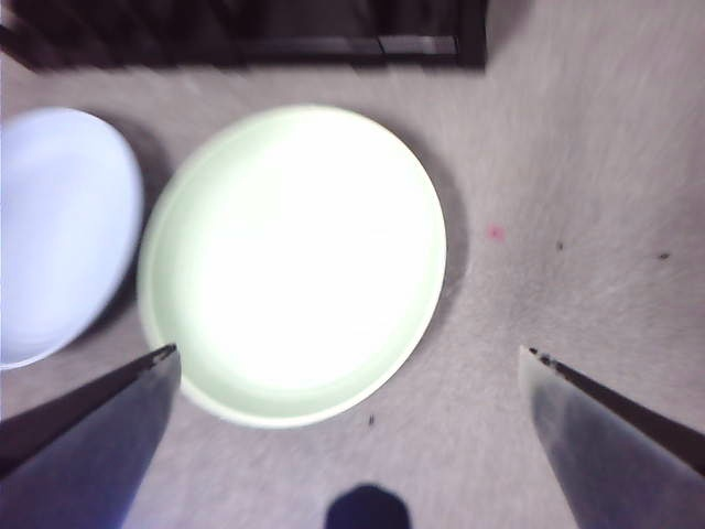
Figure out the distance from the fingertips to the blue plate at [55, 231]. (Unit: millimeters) I'd put it at 350 mm.
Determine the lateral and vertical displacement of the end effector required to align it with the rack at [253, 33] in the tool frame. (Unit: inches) The in-plane displacement from the gripper axis to the rack at [253, 33] amounts to 3.1 in left and 3.8 in up.
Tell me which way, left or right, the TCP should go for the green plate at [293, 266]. Left for the green plate at [293, 266].
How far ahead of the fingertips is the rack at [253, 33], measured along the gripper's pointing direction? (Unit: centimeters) Still 29.5 cm.
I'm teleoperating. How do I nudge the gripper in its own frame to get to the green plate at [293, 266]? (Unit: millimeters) Move the gripper 44 mm left, 48 mm down and 188 mm forward.
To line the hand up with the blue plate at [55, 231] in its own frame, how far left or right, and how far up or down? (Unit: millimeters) The in-plane displacement from the gripper axis to the blue plate at [55, 231] amounts to 236 mm left and 45 mm down.
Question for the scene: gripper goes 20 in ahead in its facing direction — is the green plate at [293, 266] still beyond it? no
